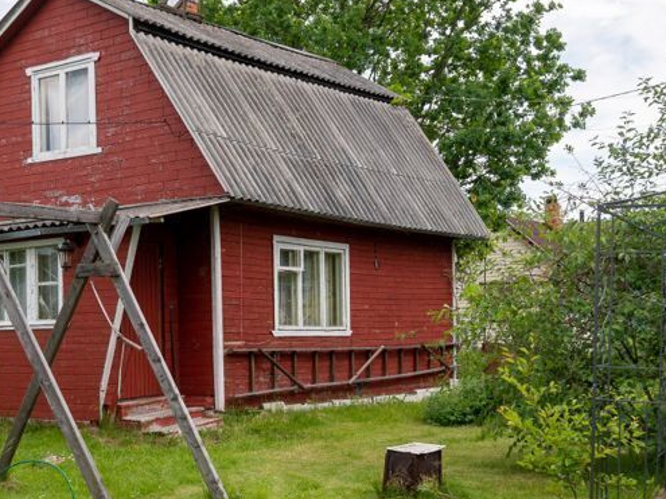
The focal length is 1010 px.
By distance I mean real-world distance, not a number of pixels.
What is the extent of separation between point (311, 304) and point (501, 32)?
39.4 ft

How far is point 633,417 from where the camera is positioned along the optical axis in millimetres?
8016

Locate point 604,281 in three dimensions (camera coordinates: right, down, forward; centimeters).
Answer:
(252, 31, 976)

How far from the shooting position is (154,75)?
13997mm

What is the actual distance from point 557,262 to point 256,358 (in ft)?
16.4

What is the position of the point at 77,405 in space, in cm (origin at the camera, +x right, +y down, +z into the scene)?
(-343, 209, 1328)

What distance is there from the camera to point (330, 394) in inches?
614

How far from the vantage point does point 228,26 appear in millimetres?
24915

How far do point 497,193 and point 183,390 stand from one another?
482 inches

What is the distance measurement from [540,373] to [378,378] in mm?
6783

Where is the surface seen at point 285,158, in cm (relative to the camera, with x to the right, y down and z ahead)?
(-71, -134, 1494)

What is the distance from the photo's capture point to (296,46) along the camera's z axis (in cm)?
2420

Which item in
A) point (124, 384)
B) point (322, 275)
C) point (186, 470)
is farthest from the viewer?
point (322, 275)

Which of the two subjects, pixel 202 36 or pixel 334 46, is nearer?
pixel 202 36

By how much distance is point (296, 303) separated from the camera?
15.1 meters

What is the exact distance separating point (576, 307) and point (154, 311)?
5.95 meters

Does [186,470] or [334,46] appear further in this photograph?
[334,46]

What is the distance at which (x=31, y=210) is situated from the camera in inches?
320

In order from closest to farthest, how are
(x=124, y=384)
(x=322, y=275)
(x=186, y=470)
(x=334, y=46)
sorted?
(x=186, y=470), (x=124, y=384), (x=322, y=275), (x=334, y=46)

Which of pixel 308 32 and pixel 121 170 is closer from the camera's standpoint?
pixel 121 170

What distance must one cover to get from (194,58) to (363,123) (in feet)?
13.4

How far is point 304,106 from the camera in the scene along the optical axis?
1687cm

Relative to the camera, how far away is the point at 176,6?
18752 millimetres
